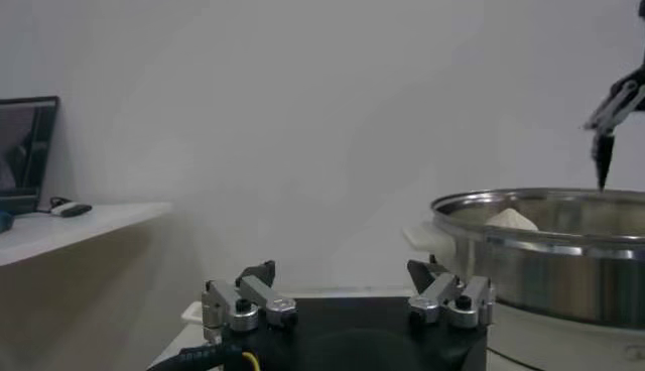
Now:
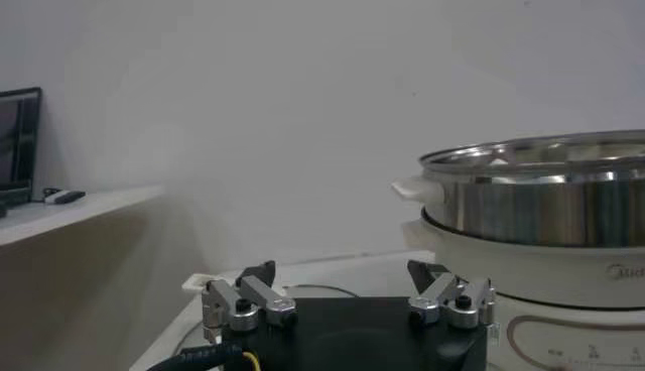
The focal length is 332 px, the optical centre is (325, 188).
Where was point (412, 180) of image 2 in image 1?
[423, 229]
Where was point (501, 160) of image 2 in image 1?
[513, 210]
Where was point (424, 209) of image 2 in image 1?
[433, 256]
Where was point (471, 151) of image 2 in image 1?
[483, 197]
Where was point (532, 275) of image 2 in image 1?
[542, 344]
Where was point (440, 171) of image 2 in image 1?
[453, 224]
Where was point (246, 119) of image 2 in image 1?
[257, 142]
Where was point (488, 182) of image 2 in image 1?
[500, 244]
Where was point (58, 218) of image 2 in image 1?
[64, 236]
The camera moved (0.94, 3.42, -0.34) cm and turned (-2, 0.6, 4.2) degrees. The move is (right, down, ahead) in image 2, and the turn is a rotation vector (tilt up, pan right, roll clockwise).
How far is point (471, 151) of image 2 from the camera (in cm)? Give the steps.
Match in image 1: (483, 197)
Lens distortion: small
With the camera's turn undone = (483, 197) rotated by (2, -0.6, -4.2) degrees = (479, 174)
Disparity in y = 174 - 151 = 23 px
Pixels from centre = 174 - 188 = -14 px
Depth = (focal length · move down - pixels from centre · move ahead) / disparity = (332 · 3.42 - (-14) · (-0.34)) / 23 = (1135.44 - 4.76) / 23 = 1130.68 / 23 = 49.2 cm
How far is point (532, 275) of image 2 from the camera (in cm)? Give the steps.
Match in image 1: (542, 344)
Lens distortion: small
With the camera's turn undone = (542, 344) rotated by (2, -0.6, -4.2) degrees = (544, 313)
Disparity in y = 313 - 275 = 38 px
Pixels from centre = 313 - 188 = 125 px
Depth = (focal length · move down - pixels from centre · move ahead) / disparity = (332 · 3.42 - 125 · (-0.34)) / 38 = (1135.44 - (-42.5)) / 38 = 1177.94 / 38 = 31.0 cm
